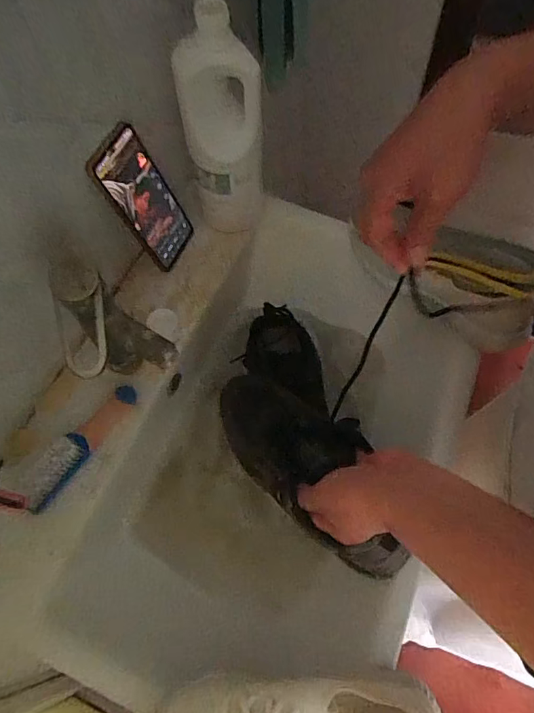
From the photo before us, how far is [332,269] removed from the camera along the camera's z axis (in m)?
0.673

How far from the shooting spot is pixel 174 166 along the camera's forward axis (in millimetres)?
626

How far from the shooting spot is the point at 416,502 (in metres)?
0.316

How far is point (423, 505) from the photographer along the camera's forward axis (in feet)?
1.022

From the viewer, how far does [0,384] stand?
1.602 feet

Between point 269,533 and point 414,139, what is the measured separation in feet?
1.535

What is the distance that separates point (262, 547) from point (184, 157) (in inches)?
20.39

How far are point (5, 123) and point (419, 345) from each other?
1.577 ft

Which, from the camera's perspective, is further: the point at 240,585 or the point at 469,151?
the point at 240,585

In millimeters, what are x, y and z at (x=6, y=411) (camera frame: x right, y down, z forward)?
(-285, 61, 510)

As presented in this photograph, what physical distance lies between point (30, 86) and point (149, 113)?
0.164 metres

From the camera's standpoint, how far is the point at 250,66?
458mm

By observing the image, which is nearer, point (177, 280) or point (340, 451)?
point (340, 451)

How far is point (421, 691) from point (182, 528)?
313 mm

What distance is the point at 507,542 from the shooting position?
276 mm

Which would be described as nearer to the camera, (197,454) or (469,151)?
(469,151)

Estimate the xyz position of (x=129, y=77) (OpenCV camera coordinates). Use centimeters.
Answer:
(-14.7, -29.7, 49.5)

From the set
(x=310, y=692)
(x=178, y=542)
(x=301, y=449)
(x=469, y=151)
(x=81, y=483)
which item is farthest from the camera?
(x=178, y=542)

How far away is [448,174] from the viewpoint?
11.88 inches

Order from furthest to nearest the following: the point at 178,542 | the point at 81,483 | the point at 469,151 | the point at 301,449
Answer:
the point at 178,542 > the point at 81,483 > the point at 301,449 > the point at 469,151

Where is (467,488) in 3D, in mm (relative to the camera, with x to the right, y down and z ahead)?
(140, 92, 319)

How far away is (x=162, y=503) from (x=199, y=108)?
0.468m

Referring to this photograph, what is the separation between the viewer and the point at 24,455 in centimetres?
52.9
